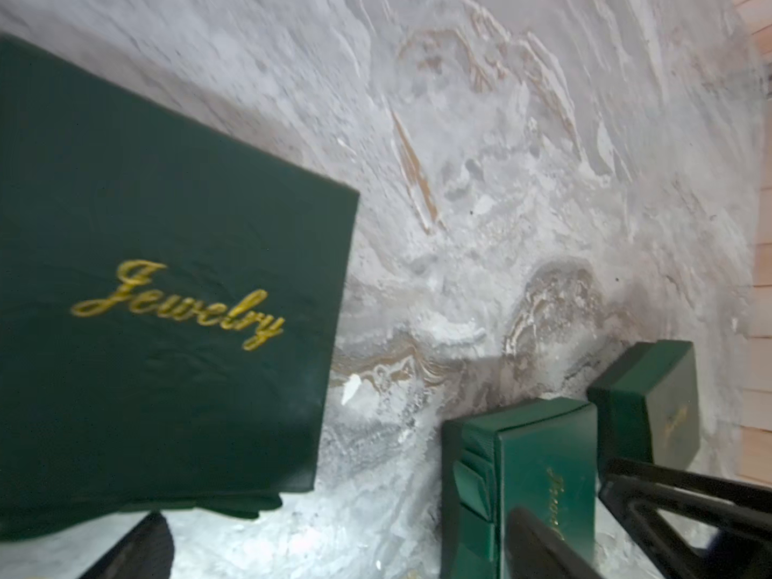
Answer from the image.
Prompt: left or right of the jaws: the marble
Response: right

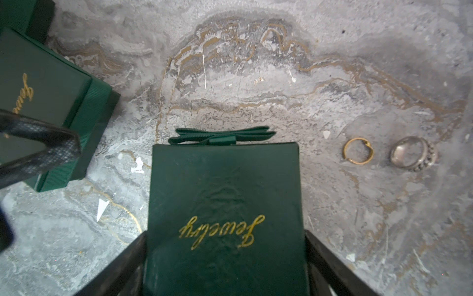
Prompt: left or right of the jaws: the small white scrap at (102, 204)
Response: left

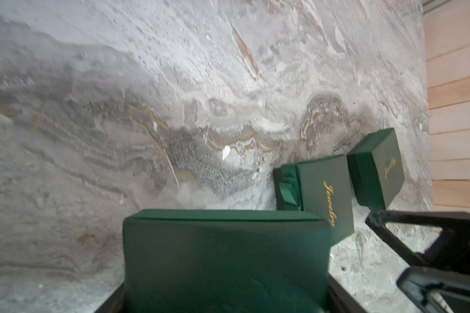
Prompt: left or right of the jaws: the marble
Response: left

